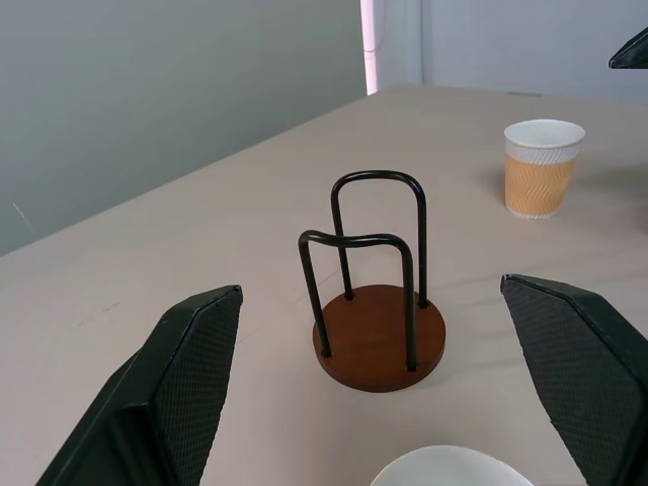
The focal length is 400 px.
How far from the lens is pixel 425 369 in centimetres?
26.9

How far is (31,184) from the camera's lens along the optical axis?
2.000 feet

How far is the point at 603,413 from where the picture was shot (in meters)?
0.067

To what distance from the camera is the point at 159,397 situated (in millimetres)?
62

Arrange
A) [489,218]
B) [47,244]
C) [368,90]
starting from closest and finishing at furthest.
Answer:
[489,218] < [47,244] < [368,90]

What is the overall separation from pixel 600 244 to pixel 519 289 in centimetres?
33.6

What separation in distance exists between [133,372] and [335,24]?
935mm

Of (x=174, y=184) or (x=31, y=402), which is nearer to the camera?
(x=31, y=402)

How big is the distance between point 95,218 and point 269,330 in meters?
0.392

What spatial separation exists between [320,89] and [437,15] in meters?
0.298

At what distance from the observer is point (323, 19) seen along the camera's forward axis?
0.835 meters

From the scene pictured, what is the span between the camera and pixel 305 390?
11.14 inches

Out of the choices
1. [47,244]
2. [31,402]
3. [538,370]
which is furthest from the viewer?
[47,244]

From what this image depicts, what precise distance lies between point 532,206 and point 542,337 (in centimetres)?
36.1

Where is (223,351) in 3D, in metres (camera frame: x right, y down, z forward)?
(-0.023, 0.024, 0.090)

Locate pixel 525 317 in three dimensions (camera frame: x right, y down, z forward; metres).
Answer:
(0.048, 0.017, 0.094)

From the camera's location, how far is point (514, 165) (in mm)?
389

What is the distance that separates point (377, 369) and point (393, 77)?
84.6 centimetres

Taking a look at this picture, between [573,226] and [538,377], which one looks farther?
[573,226]

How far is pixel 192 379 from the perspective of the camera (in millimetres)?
72

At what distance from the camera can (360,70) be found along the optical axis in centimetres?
91.9

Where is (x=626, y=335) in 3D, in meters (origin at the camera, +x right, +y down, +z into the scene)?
(0.051, 0.015, 0.067)

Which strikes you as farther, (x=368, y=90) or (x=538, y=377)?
(x=368, y=90)
